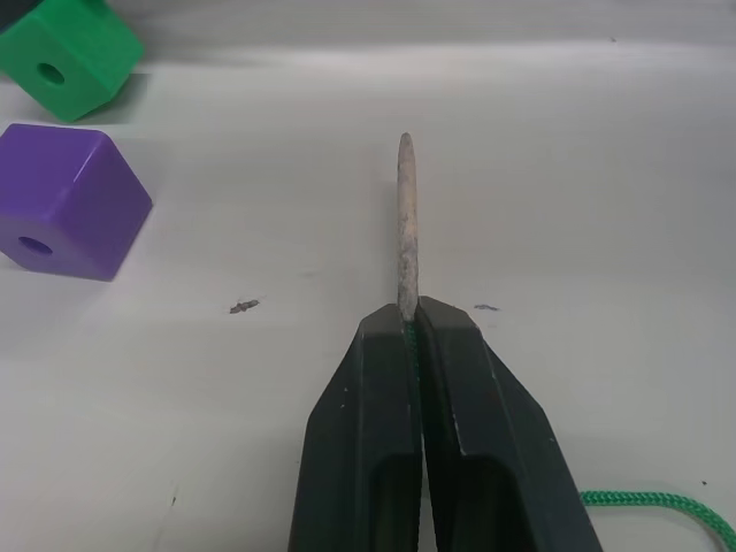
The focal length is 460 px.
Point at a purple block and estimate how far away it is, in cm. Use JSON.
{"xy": [69, 201], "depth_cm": 10.4}
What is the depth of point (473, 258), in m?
0.119
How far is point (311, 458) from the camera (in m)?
0.062
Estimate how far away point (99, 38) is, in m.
0.140
